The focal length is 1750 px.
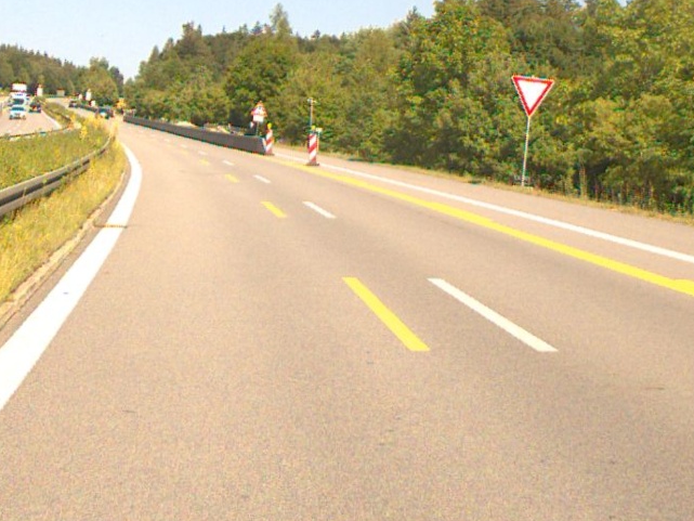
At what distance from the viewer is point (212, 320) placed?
45.0 ft

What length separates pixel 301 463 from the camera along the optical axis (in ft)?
26.2

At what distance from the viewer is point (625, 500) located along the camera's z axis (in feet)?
23.6

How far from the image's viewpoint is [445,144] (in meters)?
69.9

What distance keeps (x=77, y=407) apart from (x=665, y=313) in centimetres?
655

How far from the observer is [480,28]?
71.6 m

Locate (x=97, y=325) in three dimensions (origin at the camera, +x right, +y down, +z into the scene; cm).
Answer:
(-189, 47, 1326)

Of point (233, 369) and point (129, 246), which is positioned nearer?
point (233, 369)

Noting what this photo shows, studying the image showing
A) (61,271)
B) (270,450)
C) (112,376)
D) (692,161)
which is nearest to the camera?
(270,450)

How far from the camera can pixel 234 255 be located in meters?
20.4

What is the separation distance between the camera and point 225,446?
27.4 feet

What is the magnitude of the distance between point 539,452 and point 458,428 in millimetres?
661

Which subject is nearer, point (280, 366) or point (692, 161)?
point (280, 366)

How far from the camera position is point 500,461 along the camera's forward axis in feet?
26.6

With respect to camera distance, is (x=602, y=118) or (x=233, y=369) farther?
(x=602, y=118)

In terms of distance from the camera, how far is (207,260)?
19573 millimetres

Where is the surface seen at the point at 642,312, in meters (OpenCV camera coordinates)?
(2.44, 0.40, 14.71)

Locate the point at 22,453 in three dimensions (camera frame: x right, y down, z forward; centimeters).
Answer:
(-150, 85, 809)

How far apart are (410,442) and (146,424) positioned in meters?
1.40

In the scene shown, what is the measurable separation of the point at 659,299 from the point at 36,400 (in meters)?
7.62

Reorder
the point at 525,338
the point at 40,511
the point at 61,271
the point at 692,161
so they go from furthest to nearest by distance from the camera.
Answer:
the point at 692,161, the point at 61,271, the point at 525,338, the point at 40,511

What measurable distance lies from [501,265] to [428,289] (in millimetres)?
3133

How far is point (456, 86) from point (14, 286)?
179 feet
